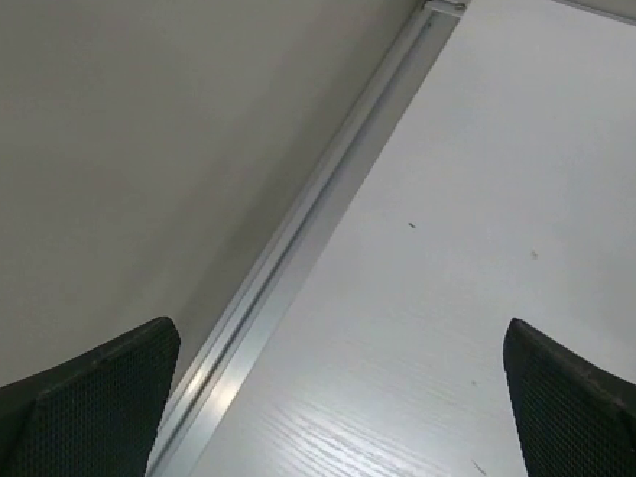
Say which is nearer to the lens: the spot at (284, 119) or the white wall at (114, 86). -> The white wall at (114, 86)
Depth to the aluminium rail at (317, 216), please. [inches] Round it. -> Roughly 19 inches
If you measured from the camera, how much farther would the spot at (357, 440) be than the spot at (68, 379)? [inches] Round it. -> Roughly 11 inches
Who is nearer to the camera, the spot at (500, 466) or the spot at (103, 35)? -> The spot at (103, 35)
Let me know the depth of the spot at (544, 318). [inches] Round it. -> Roughly 16 inches
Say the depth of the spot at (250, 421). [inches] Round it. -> Roughly 16 inches
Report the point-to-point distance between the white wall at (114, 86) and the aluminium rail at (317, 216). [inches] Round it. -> Roughly 9 inches
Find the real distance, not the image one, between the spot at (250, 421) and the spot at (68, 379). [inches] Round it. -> Roughly 13 inches
